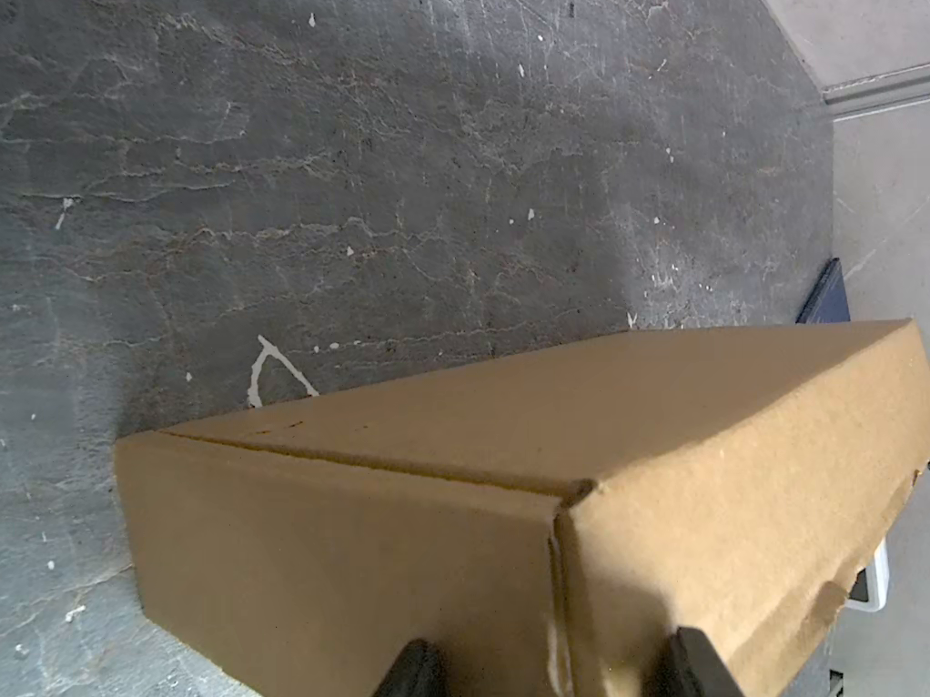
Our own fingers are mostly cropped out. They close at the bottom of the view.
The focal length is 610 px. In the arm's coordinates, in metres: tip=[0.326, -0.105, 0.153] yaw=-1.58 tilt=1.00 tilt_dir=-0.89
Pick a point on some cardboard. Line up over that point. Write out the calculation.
Cardboard: pixel (531, 508)
Where the gripper would land: (547, 680)
Error right in the image ≈ -0.012 m
Error up in the image ≈ 0.027 m
Image right, in the arm's axes = (cos(yaw), sin(yaw)) = (cos(-1.58), sin(-1.58)) = (-0.009, -1.000)
Image up, in the arm's axes = (-sin(yaw), cos(yaw)) = (1.000, -0.009)
Move = error right * image right + error up * image up = -0.012 * (-0.009, -1.000) + 0.027 * (1.000, -0.009) = (0.027, 0.012) m
Goal = tip + move = (0.326, -0.105) + (0.027, 0.012) = (0.353, -0.093) m
Length of the move = sqrt(0.027^2 + 0.012^2) = 0.030 m
Lined up already (within 0.02 m)? 0.030 >= 0.02, so no
